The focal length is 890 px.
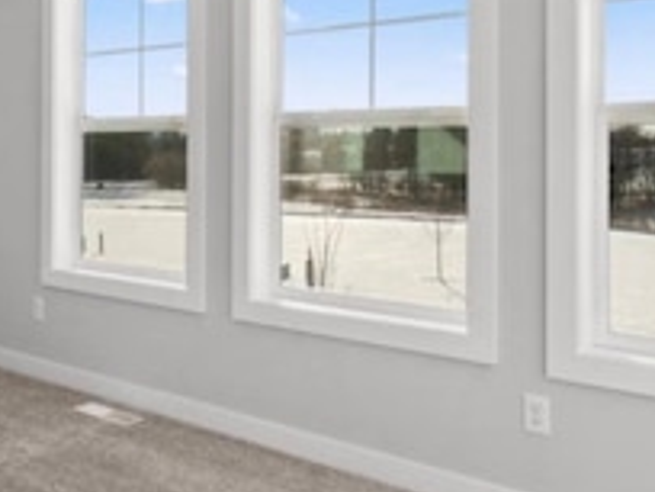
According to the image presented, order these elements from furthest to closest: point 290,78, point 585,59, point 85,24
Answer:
point 85,24, point 290,78, point 585,59

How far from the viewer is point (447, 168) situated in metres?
3.62

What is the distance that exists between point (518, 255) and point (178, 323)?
5.18ft

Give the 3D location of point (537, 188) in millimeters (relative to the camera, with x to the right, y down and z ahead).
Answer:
(650, -205, 3261)

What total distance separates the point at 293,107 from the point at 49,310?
1.76 m

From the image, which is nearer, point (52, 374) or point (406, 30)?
point (406, 30)

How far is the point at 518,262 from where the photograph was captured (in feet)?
10.9

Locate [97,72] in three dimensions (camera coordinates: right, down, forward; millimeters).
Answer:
(-1217, -923, 4577)

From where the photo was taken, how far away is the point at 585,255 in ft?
10.6

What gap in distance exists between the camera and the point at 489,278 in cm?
336

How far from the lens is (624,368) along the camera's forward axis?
10.4 feet

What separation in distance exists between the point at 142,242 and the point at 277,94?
3.62 ft

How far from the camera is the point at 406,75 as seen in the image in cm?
366

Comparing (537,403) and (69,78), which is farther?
(69,78)

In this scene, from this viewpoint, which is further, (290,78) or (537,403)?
(290,78)

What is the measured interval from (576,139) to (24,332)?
2.97 metres

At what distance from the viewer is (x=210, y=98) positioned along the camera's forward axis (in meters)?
3.98

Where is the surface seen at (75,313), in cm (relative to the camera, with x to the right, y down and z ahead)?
(-130, 36, 449)

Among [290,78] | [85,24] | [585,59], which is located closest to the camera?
[585,59]

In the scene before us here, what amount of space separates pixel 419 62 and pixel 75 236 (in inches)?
83.1

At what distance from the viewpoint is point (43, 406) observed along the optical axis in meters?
4.14

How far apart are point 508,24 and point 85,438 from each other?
232 cm

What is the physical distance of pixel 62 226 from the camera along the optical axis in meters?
4.61
